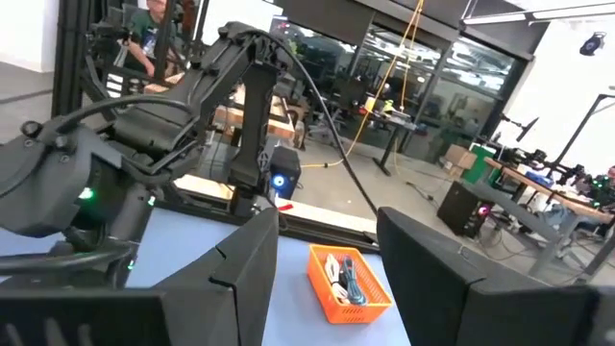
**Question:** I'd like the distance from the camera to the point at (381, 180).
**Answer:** 4.25 meters

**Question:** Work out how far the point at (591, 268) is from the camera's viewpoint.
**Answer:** 2.77 meters

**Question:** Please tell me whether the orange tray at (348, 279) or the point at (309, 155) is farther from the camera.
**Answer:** the point at (309, 155)

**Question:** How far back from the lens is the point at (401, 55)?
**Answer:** 4.52 meters

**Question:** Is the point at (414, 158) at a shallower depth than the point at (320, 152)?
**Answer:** no

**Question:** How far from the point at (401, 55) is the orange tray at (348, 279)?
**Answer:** 4.56 meters

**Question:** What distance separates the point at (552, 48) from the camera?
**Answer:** 4.49 meters

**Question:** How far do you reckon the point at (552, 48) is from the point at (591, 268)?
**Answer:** 3.33 meters

